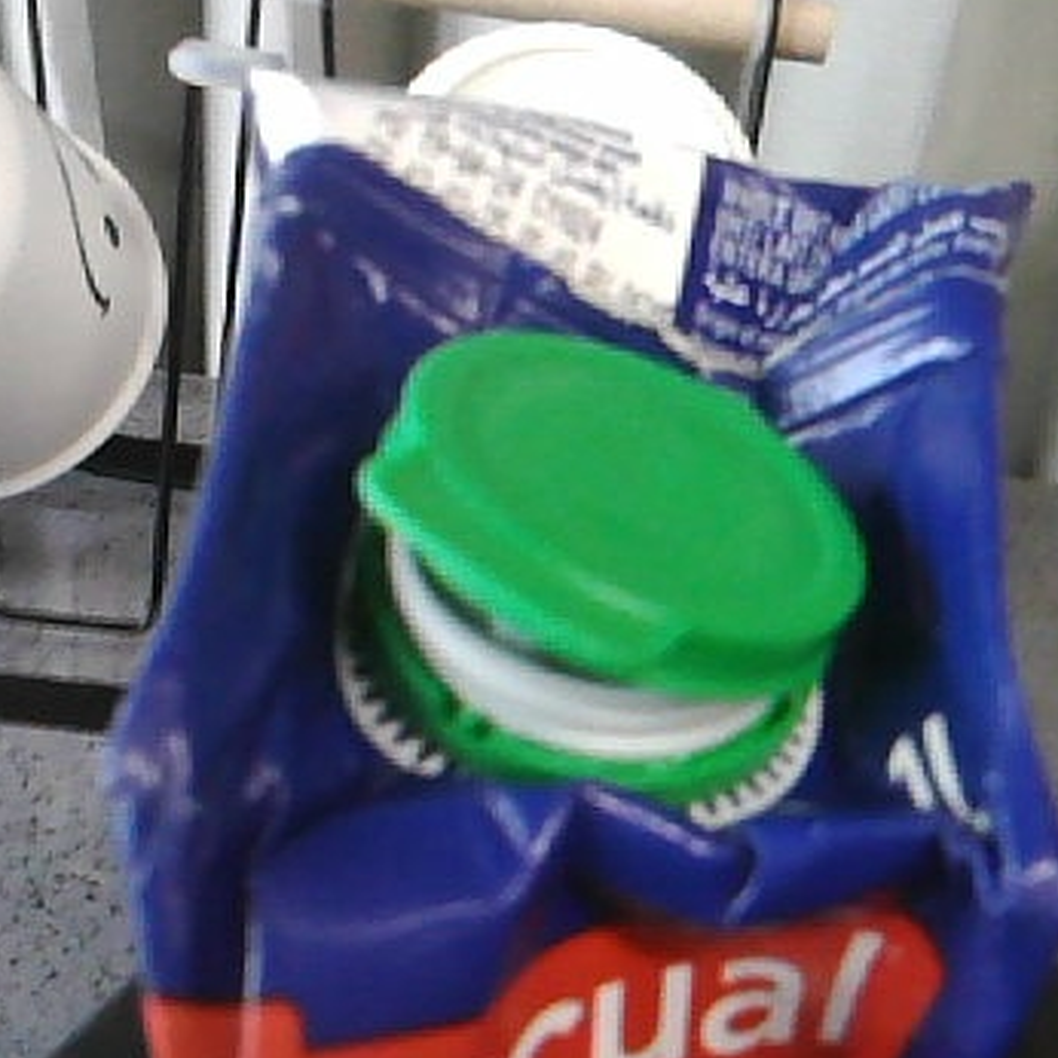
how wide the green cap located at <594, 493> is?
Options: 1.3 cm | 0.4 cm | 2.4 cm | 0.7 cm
2.4 cm
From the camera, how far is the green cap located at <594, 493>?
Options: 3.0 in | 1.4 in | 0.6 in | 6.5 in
3.0 in
